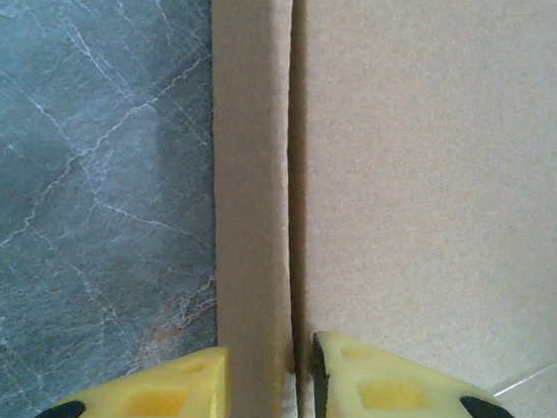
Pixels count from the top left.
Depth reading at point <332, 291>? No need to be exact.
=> 10 cm.
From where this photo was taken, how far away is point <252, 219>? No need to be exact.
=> 9 cm.
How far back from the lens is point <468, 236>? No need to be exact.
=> 13 cm.
